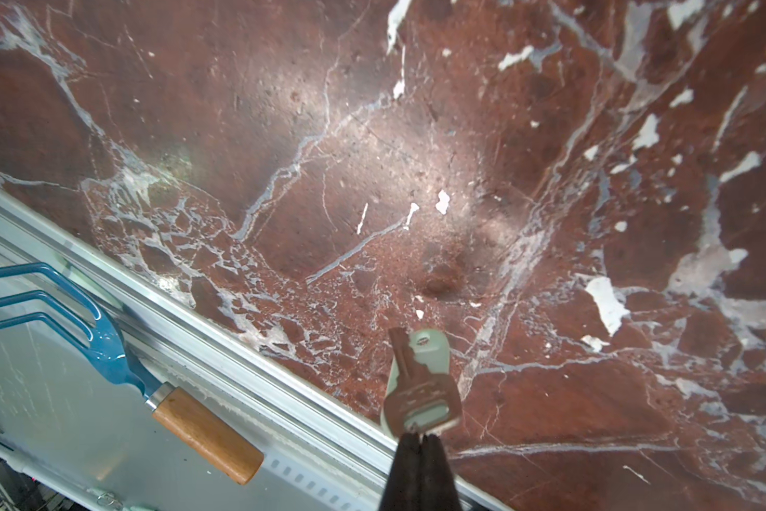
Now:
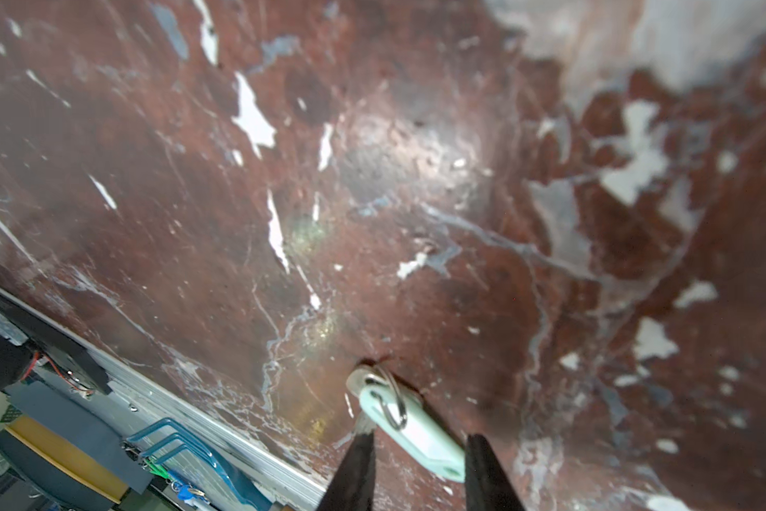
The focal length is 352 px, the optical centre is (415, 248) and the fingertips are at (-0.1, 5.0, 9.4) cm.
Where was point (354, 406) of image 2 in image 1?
[369, 219]
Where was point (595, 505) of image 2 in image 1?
[548, 298]
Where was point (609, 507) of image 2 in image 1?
[558, 297]
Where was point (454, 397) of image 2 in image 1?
[484, 196]
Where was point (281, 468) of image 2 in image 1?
[196, 334]
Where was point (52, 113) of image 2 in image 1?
out of view
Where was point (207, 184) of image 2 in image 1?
out of view
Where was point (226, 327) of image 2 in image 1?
[255, 117]
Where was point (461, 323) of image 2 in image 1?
[527, 117]
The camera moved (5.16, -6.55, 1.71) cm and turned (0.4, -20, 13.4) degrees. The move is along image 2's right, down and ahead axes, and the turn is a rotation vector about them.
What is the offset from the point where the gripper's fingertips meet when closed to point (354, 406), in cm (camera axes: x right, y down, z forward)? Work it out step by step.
In image 1: (369, 219)
Lens distortion: small
With the camera's turn undone = (369, 219) rotated by (-0.4, 20, -13.4) degrees = (487, 218)
Parallax in y = 218 - 406 = -188 px
Pixels from centre = 218 - 248 = -30 px
Depth = (focal length * move down - pixels from centre * move ahead) / parallax = (352 * (-6.55) - (-30) * 1.71) / (-188) = (-2305.6 - (-51.3)) / (-188) = -2254.3 / (-188) = 12.0 cm
Right of the camera ~ -2.1 cm
Down from the camera ~ 5.0 cm
From the fingertips = (right, down, depth) - fingertips = (-2.1, 5.0, 12.0) - (-0.1, 5.0, 9.4) = (-2.0, 0.0, 2.6) cm
Between the fingers? no
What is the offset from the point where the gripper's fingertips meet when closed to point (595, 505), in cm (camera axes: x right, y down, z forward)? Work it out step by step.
In image 1: (548, 298)
Lens distortion: small
With the camera's turn undone = (548, 298) rotated by (-0.4, 20, -13.4) degrees = (728, 256)
Parallax in y = 256 - 505 = -249 px
Pixels from centre = 256 - 248 = 8 px
Depth = (focal length * move down - pixels from centre * move ahead) / parallax = (352 * (-6.55) - 8 * 1.71) / (-249) = (-2305.6 - 13.68) / (-249) = -2319.28 / (-249) = 9.3 cm
Right of the camera ~ 4.8 cm
Down from the camera ~ 6.4 cm
From the fingertips = (right, down, depth) - fingertips = (4.8, 6.4, 9.3) - (-0.1, 5.0, 9.4) = (4.9, 1.4, -0.1) cm
Between the fingers? maybe
